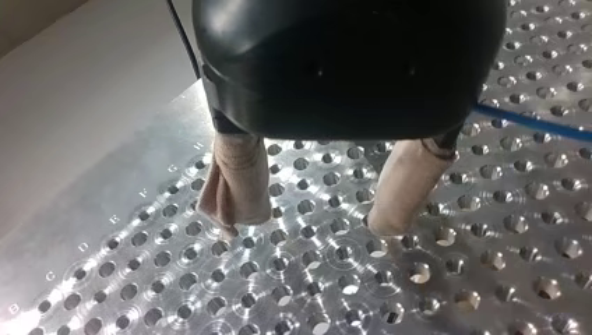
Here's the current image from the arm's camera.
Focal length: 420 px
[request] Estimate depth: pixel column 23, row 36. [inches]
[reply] 77.1 in.
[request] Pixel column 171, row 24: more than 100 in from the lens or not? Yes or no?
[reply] No.
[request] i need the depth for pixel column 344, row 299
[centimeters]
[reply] 17.0 cm.
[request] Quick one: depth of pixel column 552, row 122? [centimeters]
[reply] 20.1 cm.
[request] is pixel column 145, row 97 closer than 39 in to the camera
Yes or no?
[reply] No.
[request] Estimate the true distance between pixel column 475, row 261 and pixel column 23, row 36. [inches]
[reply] 92.5 in.
